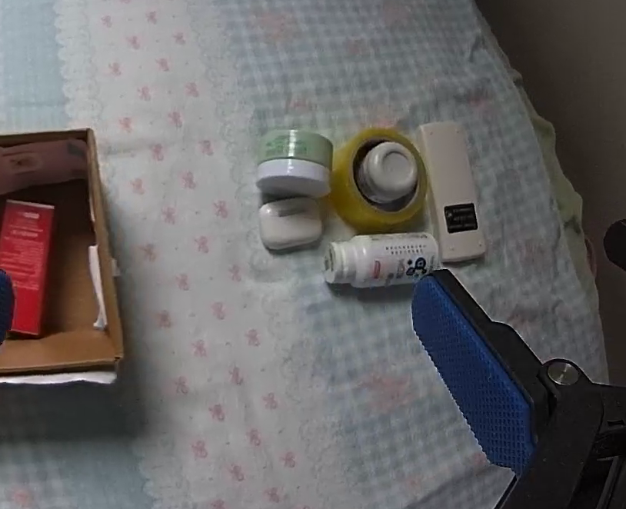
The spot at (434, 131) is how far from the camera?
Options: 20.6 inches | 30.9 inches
20.6 inches
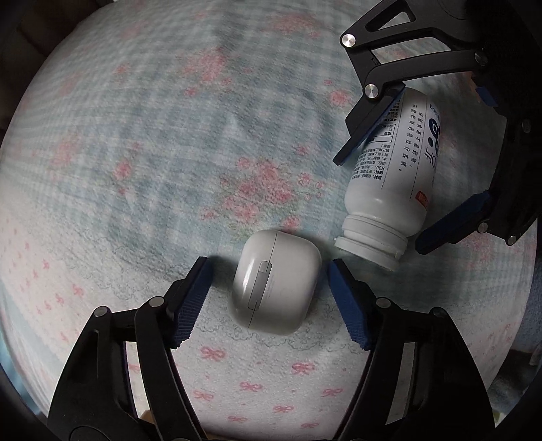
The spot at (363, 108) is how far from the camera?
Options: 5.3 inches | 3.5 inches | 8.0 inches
3.5 inches
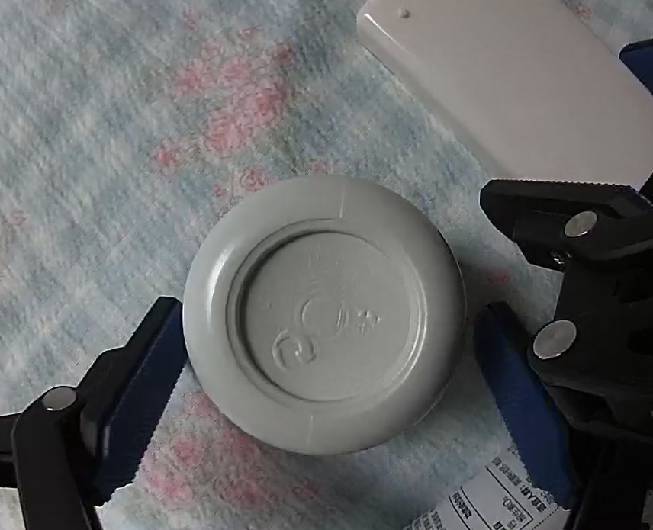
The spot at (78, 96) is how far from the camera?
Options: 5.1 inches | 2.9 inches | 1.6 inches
5.1 inches
